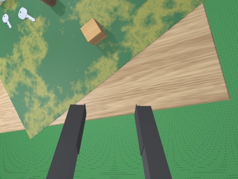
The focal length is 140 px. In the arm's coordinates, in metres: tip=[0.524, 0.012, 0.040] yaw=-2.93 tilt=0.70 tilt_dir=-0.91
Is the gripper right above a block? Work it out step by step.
Block: pixel (94, 31)
Where the gripper would land if lowered straight down: (133, 95)
Offset right in the image ≈ -0.063 m
Offset up in the image ≈ 0.110 m
Image right, in the arm's axes = (cos(yaw), sin(yaw)) = (cos(-2.93), sin(-2.93)) = (-0.978, -0.210)
Image up, in the arm's axes = (-sin(yaw), cos(yaw)) = (0.210, -0.978)
Move = offset right * image right + offset up * image up = -0.063 * (-0.978, -0.210) + 0.110 * (0.210, -0.978) = (0.085, -0.094) m
Goal = tip + move = (0.524, 0.012) + (0.085, -0.094) = (0.609, -0.082) m
Distance to move = sqrt(0.085^2 + (-0.094)^2) = 0.127 m
Lined up (within 0.02 m)? 0.127 >= 0.02, so no
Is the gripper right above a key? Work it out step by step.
Key: pixel (24, 14)
Where the gripper would land if lowered straight down: (133, 95)
Offset right in the image ≈ -0.262 m
Offset up in the image ≈ 0.176 m
Image right, in the arm's axes = (cos(yaw), sin(yaw)) = (cos(-2.93), sin(-2.93)) = (-0.978, -0.210)
Image up, in the arm's axes = (-sin(yaw), cos(yaw)) = (0.210, -0.978)
Move = offset right * image right + offset up * image up = -0.262 * (-0.978, -0.210) + 0.176 * (0.210, -0.978) = (0.293, -0.117) m
Goal = tip + move = (0.524, 0.012) + (0.293, -0.117) = (0.817, -0.105) m
Distance to move = sqrt(0.293^2 + (-0.117)^2) = 0.315 m
Lined up (within 0.02 m)? 0.315 >= 0.02, so no
